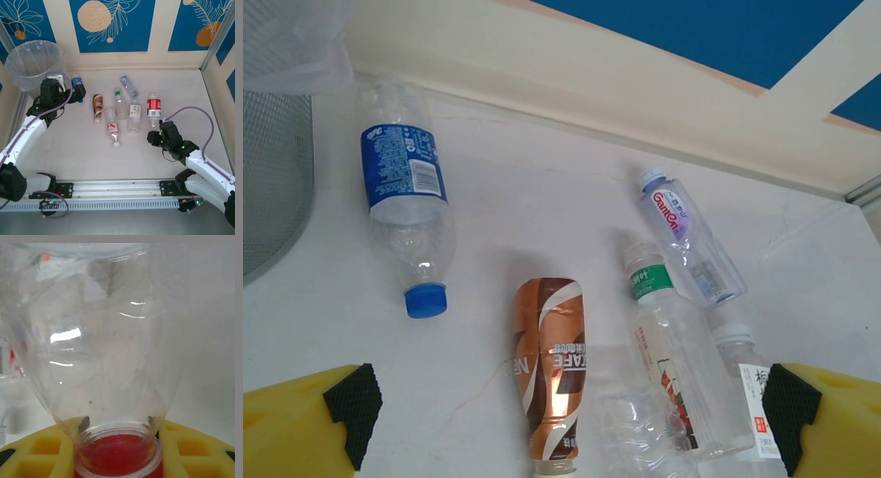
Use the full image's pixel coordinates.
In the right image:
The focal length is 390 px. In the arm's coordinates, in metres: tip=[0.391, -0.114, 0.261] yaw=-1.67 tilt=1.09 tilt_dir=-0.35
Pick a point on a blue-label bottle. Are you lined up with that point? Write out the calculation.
Blue-label bottle: pixel (402, 200)
Spot straight below the gripper: (429, 459)
Error right in the image: about -0.059 m
Error up in the image: about 0.179 m
Image right, in the arm's axes = (cos(yaw), sin(yaw)) = (cos(-1.67), sin(-1.67)) = (-0.099, -0.995)
Image up, in the arm's axes = (-sin(yaw), cos(yaw)) = (0.995, -0.099)
Move = error right * image right + error up * image up = -0.059 * (-0.099, -0.995) + 0.179 * (0.995, -0.099) = (0.184, 0.041) m
Goal = tip + move = (0.391, -0.114) + (0.184, 0.041) = (0.575, -0.073) m
Distance to move = sqrt(0.184^2 + 0.041^2) = 0.189 m
Lined up (within 0.02 m)? 0.189 >= 0.02, so no
